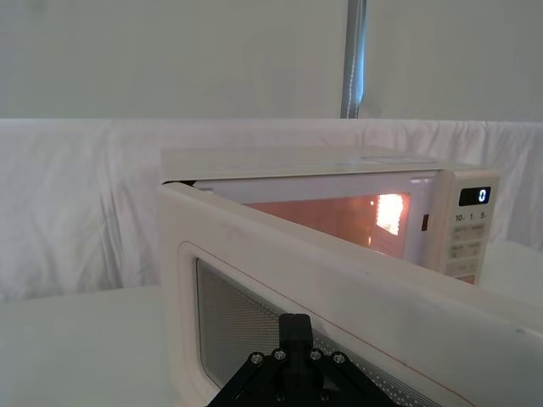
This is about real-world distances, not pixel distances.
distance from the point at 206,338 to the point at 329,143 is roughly 52.9 cm
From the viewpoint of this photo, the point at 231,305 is 25.6 cm away.
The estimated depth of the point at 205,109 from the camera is 89.9 cm.
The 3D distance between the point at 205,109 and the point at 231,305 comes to 73.8 cm.
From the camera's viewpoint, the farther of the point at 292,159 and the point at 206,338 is the point at 292,159.
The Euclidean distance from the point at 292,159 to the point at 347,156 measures 10.8 cm.
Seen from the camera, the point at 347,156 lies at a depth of 52.2 cm.
